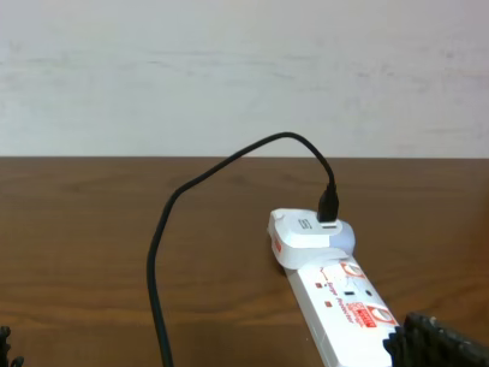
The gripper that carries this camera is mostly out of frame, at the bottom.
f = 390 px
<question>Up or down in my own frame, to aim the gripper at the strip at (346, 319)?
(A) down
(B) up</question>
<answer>(A) down</answer>
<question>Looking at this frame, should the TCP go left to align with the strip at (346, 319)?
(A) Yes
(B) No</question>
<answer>(B) No</answer>
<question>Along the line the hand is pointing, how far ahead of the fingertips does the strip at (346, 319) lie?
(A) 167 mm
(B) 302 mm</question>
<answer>(A) 167 mm</answer>
